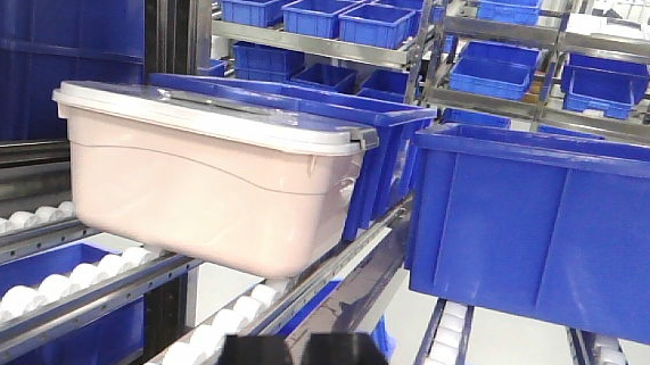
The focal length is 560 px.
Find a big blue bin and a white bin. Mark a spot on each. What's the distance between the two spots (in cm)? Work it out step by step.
Big blue bin: pixel (534, 225), depth ~ 52.7 cm
White bin: pixel (222, 181), depth ~ 52.8 cm
Difference across the image ~ 29.3 cm
Depth difference = 52.8 - 52.7 = 0.1 cm
Total distance = sqrt(difference across the image**2 + depth difference**2) = sqrt(29.3**2 + 0.1**2) = 29.3 cm
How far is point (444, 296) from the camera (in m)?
0.57
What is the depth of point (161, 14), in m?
0.82
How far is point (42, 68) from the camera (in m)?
0.89
